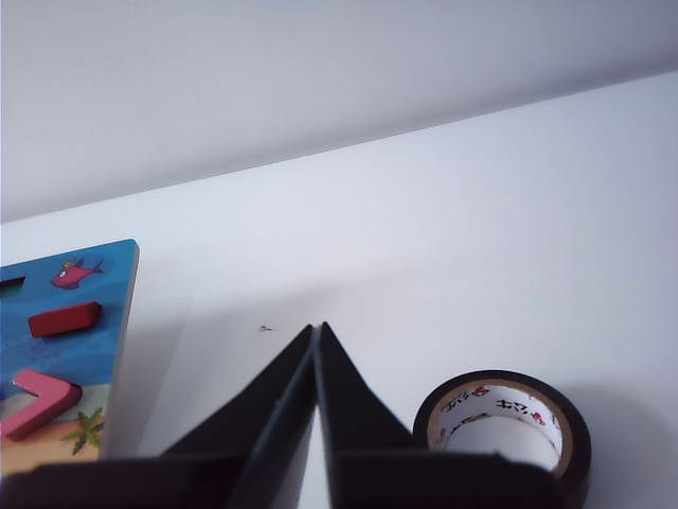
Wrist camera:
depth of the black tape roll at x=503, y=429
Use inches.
8.4

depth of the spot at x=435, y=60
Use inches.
22.0

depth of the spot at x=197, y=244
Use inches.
17.0

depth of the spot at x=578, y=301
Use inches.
10.6

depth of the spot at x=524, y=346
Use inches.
9.9

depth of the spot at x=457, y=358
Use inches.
10.0

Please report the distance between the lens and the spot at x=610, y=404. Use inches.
8.4

